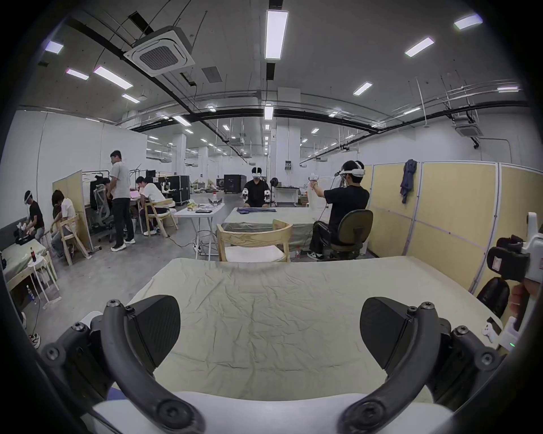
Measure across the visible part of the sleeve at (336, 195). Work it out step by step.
Physical size ≈ 22.0 cm
Edges: (324, 198), (345, 193)
Apparent size = √((345 - 324)² + (198 - 193)²) = 22 px
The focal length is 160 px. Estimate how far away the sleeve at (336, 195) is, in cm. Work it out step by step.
Distance = focal length × physical size / apparent size = 160 × 22.0 / 22 = 160.0 cm
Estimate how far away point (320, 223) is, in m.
1.851
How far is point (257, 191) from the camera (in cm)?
311.0
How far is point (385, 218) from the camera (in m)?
1.872
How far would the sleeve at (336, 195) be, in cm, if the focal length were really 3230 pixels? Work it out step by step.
Distance = focal length × physical size / apparent size = 3230 × 22.0 / 22 = 3230.0 cm
